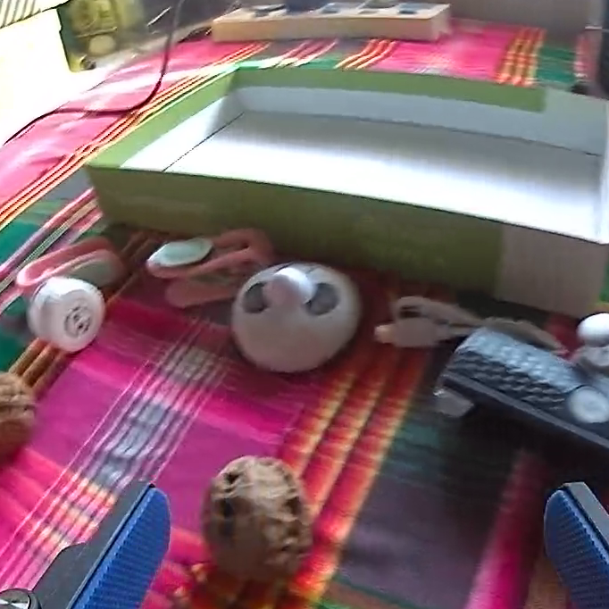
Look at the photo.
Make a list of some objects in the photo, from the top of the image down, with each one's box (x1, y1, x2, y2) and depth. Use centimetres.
power strip: [211, 3, 451, 42], 46.3 cm
pink strap: [14, 239, 121, 296], 22.1 cm
white round device: [231, 263, 361, 372], 18.3 cm
white round cap: [264, 265, 315, 309], 18.3 cm
white round device: [28, 277, 105, 353], 19.1 cm
white cable: [375, 296, 564, 352], 18.7 cm

